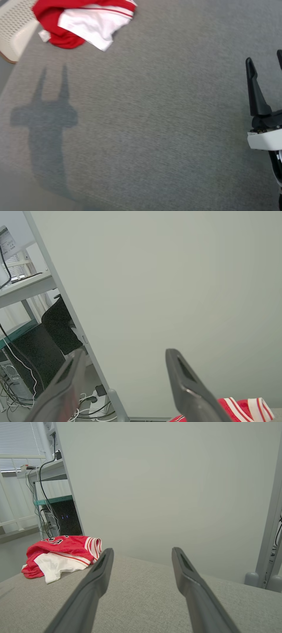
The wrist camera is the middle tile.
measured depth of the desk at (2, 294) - 87.3 cm
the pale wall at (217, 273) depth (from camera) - 55.9 cm
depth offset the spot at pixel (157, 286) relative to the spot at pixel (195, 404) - 54.5 cm
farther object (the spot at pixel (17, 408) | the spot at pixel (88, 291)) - the spot at pixel (17, 408)
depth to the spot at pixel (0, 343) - 124.8 cm
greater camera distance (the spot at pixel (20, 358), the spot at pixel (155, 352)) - the spot at pixel (20, 358)
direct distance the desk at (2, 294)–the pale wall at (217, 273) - 87.1 cm
